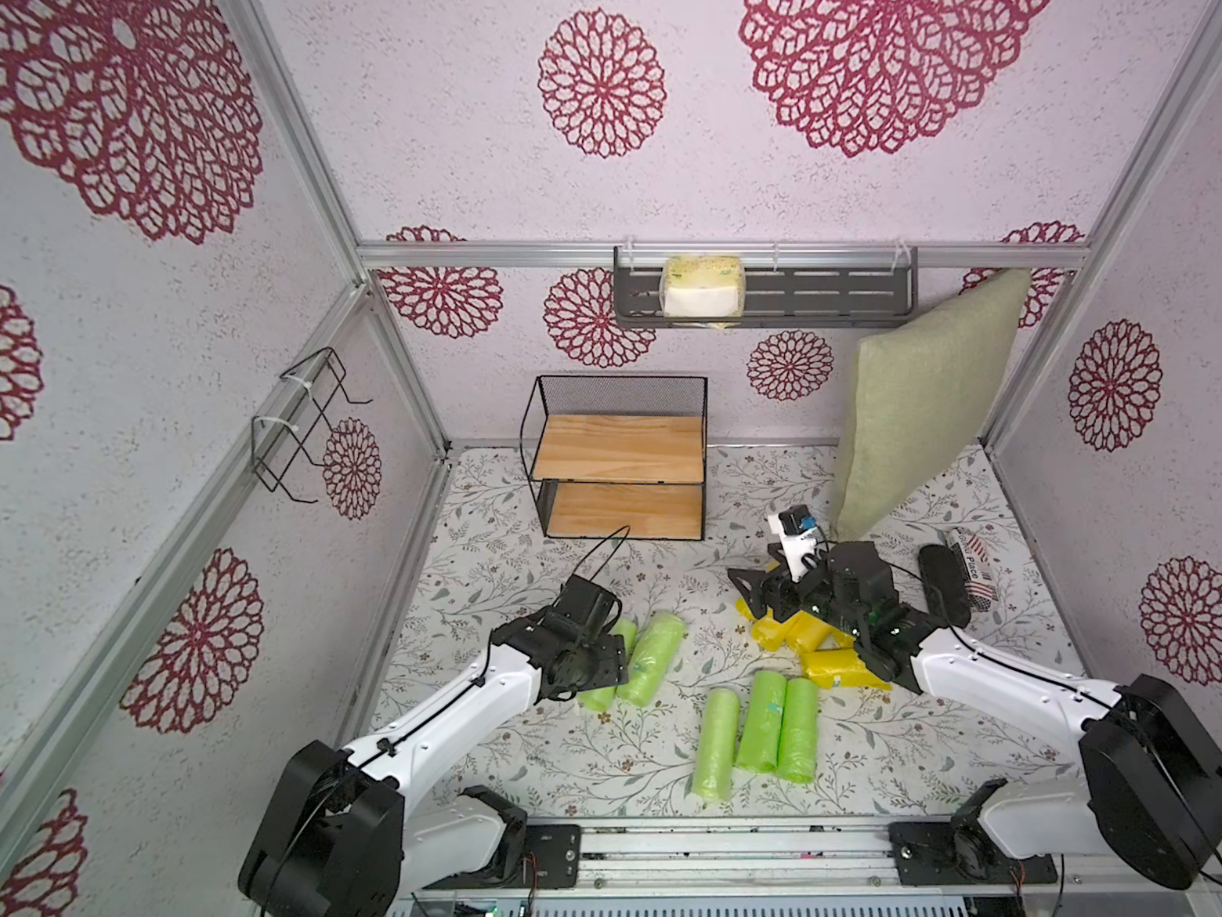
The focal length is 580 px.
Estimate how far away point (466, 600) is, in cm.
100.5
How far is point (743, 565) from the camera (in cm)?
104.6
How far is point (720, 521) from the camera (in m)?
1.11
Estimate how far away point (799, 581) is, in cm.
74.0
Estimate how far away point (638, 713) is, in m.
0.88
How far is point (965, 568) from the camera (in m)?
1.00
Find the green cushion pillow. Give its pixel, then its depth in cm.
(925, 382), 85.9 cm
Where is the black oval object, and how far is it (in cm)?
(949, 562), 102.4 cm
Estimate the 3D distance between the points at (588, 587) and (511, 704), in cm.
16.8
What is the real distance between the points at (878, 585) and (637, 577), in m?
0.50
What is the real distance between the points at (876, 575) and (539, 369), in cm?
79.2
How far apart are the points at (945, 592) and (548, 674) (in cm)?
70.5
